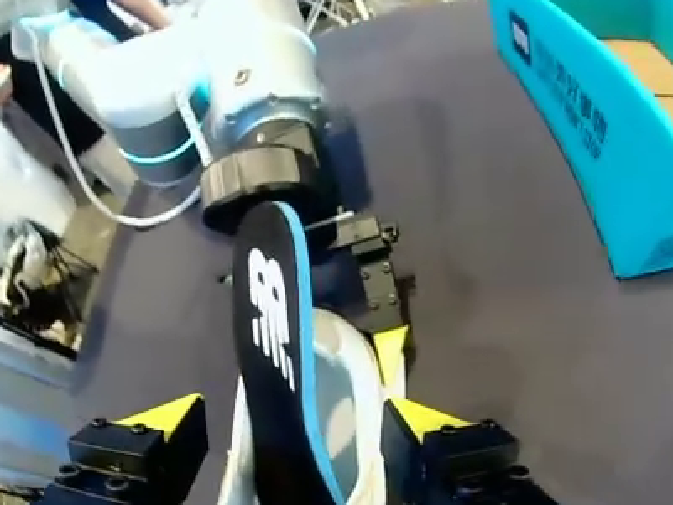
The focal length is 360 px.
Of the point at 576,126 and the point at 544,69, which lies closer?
the point at 576,126

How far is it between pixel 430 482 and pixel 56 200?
339.9cm

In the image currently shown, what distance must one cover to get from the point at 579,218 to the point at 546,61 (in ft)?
0.496

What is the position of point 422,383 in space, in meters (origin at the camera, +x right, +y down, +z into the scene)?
(0.064, 0.094, 0.240)

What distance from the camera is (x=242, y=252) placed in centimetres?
16.6

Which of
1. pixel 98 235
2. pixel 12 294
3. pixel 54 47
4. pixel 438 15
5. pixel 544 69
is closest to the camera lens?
pixel 544 69

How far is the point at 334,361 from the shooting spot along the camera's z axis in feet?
0.588

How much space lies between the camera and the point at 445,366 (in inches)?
9.49

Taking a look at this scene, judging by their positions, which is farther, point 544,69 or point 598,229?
point 544,69

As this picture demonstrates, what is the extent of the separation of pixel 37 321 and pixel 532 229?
2.403 metres

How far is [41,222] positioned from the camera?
2.219m

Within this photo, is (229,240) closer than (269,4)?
No

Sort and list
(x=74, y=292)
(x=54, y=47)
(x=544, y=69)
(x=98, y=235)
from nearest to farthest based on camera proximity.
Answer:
1. (x=544, y=69)
2. (x=54, y=47)
3. (x=74, y=292)
4. (x=98, y=235)

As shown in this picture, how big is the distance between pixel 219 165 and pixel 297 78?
0.107 m

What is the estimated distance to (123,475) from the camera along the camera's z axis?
2.21 inches

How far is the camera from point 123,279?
43.7cm

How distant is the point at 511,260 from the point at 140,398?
1.284 ft

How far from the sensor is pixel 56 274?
6.007ft

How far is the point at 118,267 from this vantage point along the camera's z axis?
17.94 inches

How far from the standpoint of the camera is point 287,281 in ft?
0.466

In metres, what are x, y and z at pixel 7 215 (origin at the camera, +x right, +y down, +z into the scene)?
(-2.594, -0.346, 1.894)

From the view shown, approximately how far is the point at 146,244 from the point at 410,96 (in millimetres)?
411

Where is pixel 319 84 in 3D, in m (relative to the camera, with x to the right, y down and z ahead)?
(-0.010, -0.131, 0.253)
